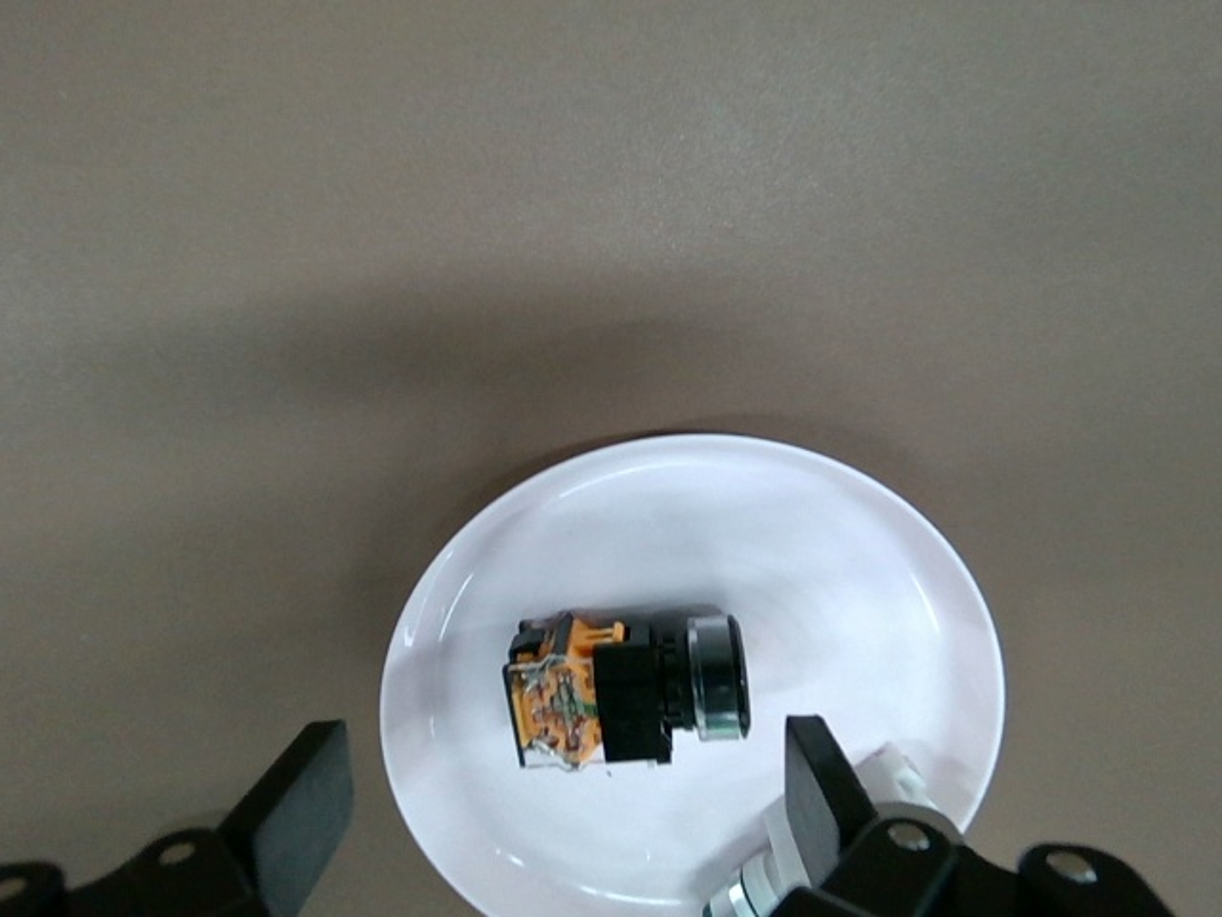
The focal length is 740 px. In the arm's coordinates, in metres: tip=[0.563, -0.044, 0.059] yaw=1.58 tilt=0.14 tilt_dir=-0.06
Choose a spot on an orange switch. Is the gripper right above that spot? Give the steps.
Orange switch: pixel (621, 694)
Spot straight below the gripper: (579, 604)
Error right in the image: about 0.013 m
Error up in the image: about -0.014 m
Image right, in the arm's axes = (cos(yaw), sin(yaw)) = (cos(1.58), sin(1.58)) = (-0.009, 1.000)
Image up, in the arm's axes = (-sin(yaw), cos(yaw)) = (-1.000, -0.009)
Move = error right * image right + error up * image up = 0.013 * (-0.009, 1.000) + (-0.014) * (-1.000, -0.009) = (0.014, 0.013) m
Goal = tip + move = (0.563, -0.044) + (0.014, 0.013) = (0.577, -0.031) m
Length of the move = sqrt(0.014^2 + 0.013^2) = 0.019 m
Lined up (within 0.02 m)? 0.019 < 0.02, so yes
